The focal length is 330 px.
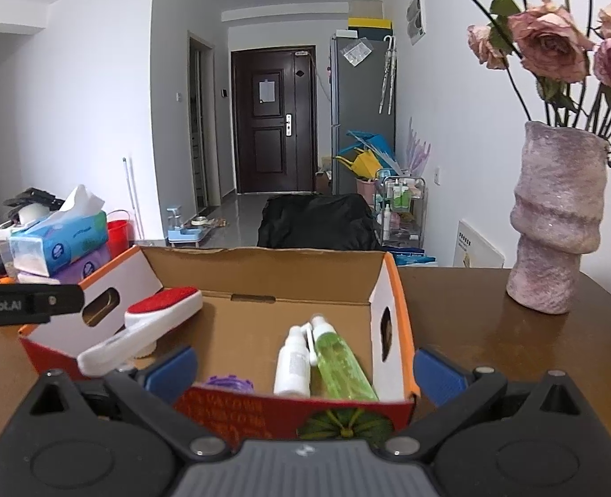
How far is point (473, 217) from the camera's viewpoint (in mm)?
1220

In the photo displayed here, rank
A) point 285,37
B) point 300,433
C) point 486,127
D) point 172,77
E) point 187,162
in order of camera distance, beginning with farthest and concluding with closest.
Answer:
point 285,37 > point 187,162 > point 172,77 > point 486,127 > point 300,433

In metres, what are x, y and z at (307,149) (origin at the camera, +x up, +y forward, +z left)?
(1.410, 4.588, -0.021)

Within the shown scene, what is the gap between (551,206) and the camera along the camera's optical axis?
31.1 cm

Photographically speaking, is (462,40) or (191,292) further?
(462,40)

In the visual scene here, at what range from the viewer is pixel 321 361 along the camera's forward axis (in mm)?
267

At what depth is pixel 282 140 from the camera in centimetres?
456.2

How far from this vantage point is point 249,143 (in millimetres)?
4593

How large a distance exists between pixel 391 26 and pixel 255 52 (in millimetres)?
2308

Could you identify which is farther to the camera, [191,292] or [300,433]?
[191,292]

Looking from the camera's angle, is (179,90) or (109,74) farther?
(179,90)

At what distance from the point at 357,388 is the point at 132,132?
2.85 m

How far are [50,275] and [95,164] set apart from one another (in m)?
2.76

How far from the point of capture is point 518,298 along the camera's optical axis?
384mm

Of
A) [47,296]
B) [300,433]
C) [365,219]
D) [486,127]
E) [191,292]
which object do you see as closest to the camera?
[47,296]

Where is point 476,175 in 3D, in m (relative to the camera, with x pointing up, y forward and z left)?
(0.299, 1.179, -0.679)

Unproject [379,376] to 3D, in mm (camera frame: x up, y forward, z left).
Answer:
(-105, 255, -61)

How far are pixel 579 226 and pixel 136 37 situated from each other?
3050 millimetres

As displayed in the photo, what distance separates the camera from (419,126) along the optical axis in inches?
77.93

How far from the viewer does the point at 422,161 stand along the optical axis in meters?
1.95

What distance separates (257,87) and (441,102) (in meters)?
3.46

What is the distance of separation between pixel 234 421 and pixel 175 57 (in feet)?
11.05

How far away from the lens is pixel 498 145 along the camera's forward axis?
0.97 meters
